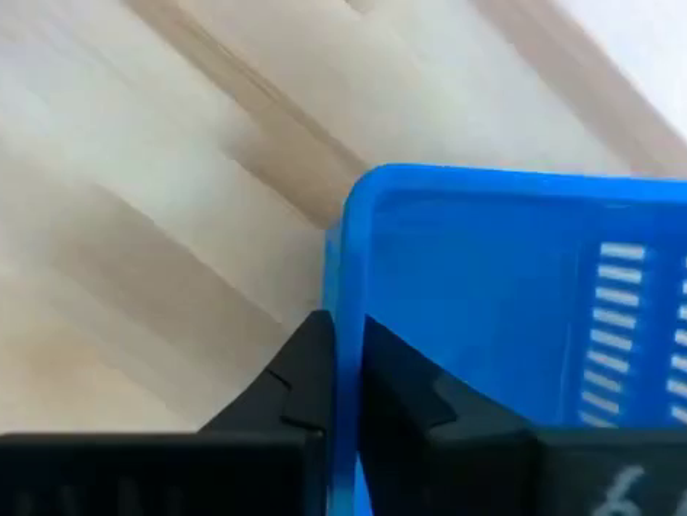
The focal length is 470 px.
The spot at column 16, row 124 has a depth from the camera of 12.9 centimetres.
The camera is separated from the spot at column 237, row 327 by 14.9 centimetres.
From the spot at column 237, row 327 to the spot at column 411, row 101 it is 8.8 centimetres.
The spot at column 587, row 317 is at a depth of 16.8 centimetres.
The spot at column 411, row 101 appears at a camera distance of 14.7 centimetres.
